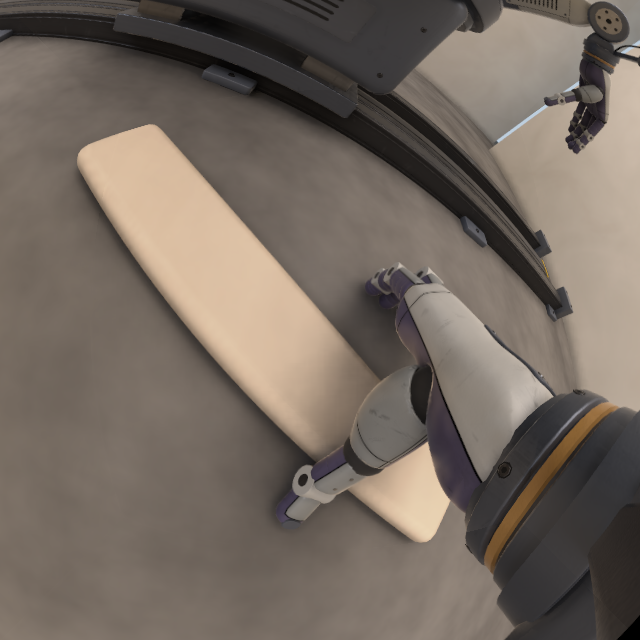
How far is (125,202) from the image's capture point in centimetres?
12.5

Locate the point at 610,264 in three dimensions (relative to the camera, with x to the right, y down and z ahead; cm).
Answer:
(91.2, -17.4, 58.1)

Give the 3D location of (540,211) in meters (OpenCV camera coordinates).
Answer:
(0.860, -0.423, 0.858)

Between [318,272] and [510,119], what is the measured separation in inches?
84.45

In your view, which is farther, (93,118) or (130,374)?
(93,118)

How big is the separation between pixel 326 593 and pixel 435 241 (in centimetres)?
36.3

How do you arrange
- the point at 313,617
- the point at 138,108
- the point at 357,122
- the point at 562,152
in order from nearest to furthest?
1. the point at 313,617
2. the point at 138,108
3. the point at 357,122
4. the point at 562,152

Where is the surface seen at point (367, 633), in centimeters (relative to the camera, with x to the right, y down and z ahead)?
(3.4, 22.4, 12.0)

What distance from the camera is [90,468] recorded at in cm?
9.4

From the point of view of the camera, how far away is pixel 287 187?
0.738 ft

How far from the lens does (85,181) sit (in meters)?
0.13

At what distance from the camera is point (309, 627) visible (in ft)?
0.35

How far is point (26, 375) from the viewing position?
3.49 inches

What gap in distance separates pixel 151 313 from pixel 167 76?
10.53 inches

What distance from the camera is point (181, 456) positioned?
0.397 feet

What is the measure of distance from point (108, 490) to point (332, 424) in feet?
0.39

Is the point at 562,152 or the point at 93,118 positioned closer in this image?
the point at 93,118

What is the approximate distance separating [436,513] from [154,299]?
0.23 metres

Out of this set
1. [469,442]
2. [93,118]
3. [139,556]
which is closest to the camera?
[469,442]

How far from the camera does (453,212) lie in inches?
15.88

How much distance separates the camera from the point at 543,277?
1.706ft

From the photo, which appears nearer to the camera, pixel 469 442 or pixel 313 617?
pixel 469 442

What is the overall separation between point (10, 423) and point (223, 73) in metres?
0.35
